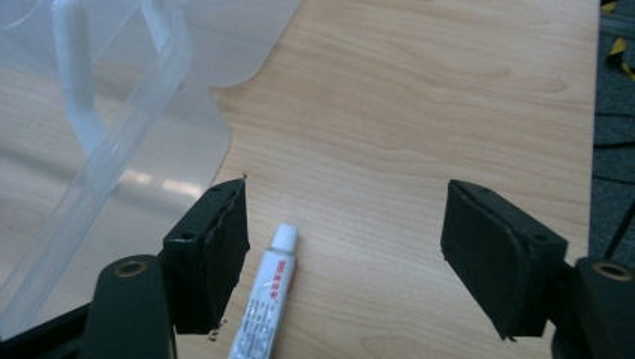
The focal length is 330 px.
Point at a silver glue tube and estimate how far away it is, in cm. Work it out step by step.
Pixel: (274, 268)
Edge pixels: (252, 289), (285, 300)
Apparent size = √((285 - 252)² + (300 - 289)²) = 35 px
Real size ≈ 2.0 cm
Depth = focal length · real size / apparent size = 330 · 2.0 / 35 = 18.9 cm
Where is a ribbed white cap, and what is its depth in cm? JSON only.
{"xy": [285, 240], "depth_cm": 20.1}
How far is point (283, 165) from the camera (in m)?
0.238
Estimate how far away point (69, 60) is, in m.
0.278
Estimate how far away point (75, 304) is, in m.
0.207
